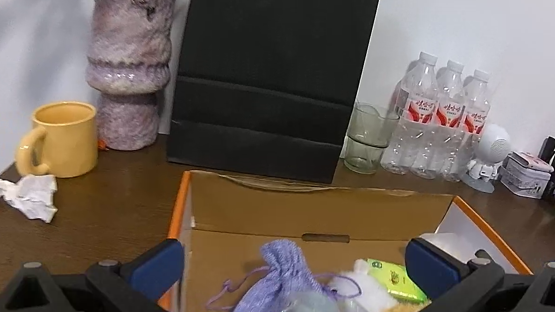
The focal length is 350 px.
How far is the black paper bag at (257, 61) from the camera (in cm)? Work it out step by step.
True span ≈ 25.2 cm
Edges: (181, 46), (358, 81)
Span in pixels = √((358 - 181)² + (81 - 46)²) = 180 px
Distance from the camera = focal length × true span / span in pixels = 350 × 25.2 / 180 = 49.0 cm
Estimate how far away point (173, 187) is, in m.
0.438
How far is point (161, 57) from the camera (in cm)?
46.5
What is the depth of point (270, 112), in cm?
49.3
